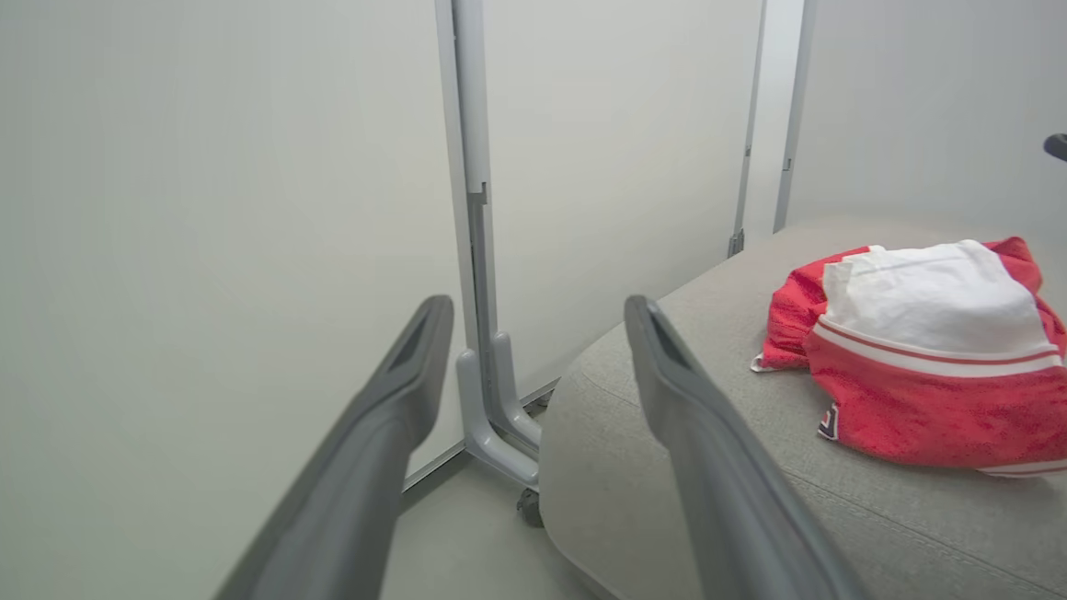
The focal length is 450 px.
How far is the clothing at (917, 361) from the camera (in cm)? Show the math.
True size ≈ 16.1 cm
Edge pixels: (911, 248), (924, 466)
Apparent size = √((924 - 911)² + (466 - 248)²) = 218 px
Depth = focal length · true size / apparent size = 450 · 16.1 / 218 = 33.2 cm
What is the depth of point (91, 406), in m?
0.387
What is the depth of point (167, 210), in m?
0.404
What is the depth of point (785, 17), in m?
1.304
